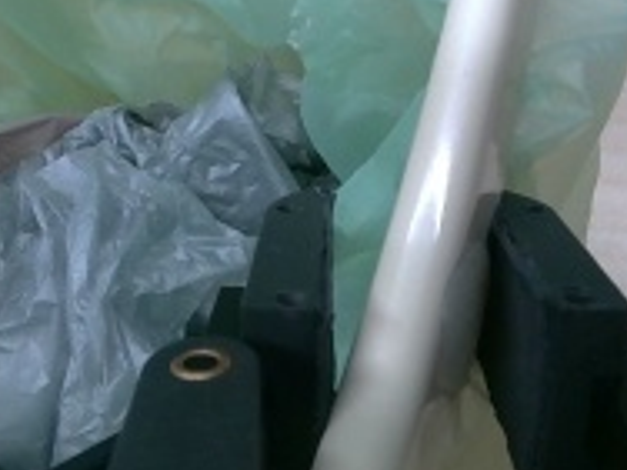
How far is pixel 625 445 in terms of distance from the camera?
0.068 m

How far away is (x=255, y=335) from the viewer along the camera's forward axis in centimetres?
7.4

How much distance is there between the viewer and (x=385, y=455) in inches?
2.81

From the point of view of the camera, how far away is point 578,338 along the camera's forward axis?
0.226 feet

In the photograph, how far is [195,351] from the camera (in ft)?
0.234

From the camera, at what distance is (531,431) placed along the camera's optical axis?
0.244 feet

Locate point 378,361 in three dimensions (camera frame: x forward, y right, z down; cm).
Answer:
(7.4, 0.7, 1.3)

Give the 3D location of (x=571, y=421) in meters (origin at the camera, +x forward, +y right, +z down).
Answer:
(0.072, 0.026, 0.019)

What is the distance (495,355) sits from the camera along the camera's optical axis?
84mm

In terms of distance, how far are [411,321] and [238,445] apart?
0.024 metres

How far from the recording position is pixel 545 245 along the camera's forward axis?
0.080 metres

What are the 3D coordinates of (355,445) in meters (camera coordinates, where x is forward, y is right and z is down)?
(0.072, 0.004, 0.020)

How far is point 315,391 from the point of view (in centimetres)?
7.4
